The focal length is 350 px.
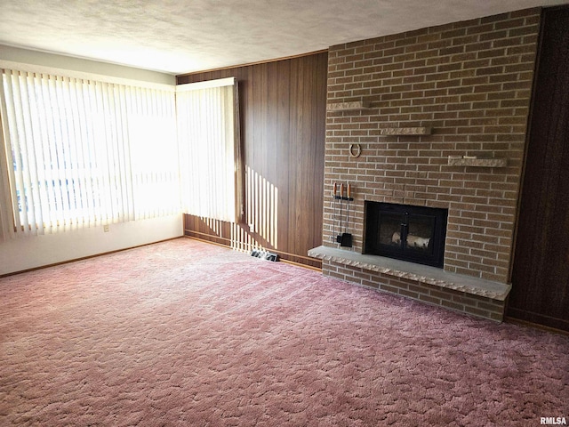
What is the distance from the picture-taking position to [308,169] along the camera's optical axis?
433 cm

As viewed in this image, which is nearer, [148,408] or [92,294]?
[148,408]

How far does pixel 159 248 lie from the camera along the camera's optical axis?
5.31m

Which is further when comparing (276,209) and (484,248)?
(276,209)

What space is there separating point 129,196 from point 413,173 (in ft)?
12.6

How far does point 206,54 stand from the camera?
4.20 meters

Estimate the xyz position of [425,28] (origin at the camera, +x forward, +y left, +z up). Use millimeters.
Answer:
(3205, -1276, 1670)

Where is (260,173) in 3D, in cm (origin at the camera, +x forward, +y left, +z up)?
(484, 32, 55)

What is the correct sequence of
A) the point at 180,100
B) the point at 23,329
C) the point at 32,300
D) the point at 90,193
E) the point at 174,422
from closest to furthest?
the point at 174,422, the point at 23,329, the point at 32,300, the point at 90,193, the point at 180,100

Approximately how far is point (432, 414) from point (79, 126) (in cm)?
473

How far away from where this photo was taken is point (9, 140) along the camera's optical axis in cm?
388

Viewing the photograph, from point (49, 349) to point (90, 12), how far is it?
2.63 metres

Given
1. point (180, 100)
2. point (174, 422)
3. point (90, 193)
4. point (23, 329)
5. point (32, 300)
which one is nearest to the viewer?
point (174, 422)

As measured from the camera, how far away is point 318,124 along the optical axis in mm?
4160

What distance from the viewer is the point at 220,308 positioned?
3312 millimetres

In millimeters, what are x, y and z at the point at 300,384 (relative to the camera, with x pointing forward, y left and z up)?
(2252, -99, -1089)

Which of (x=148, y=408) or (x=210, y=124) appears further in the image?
(x=210, y=124)

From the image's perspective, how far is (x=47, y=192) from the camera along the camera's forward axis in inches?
165

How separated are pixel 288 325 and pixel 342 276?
1241 mm

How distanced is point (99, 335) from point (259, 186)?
2.70 meters

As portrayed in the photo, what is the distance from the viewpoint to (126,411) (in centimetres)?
202

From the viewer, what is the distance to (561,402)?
212 cm

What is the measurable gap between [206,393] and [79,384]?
828 mm
